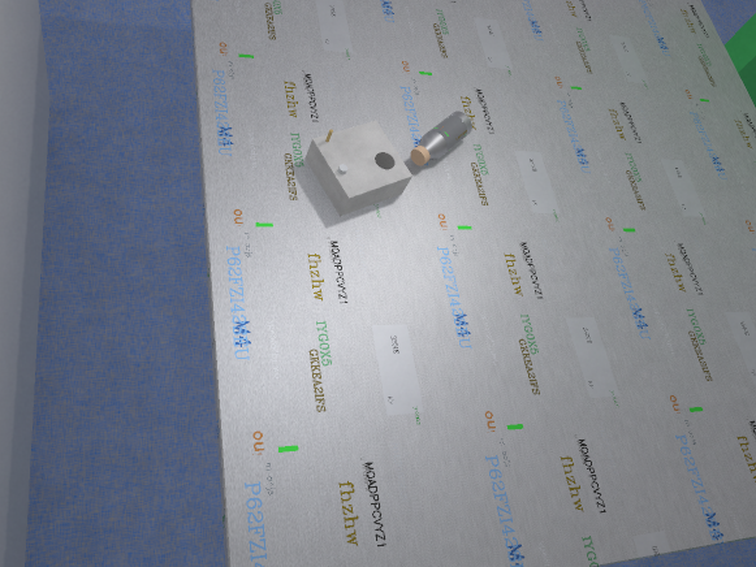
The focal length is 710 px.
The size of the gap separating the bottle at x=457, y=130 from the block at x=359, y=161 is 4.5 cm.
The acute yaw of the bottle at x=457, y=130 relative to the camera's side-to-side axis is 49°.
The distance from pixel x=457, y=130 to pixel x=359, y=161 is 20.2 cm.
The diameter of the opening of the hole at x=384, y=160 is 3.2 cm.
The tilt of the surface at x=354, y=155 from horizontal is 0°.
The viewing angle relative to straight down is 32°.
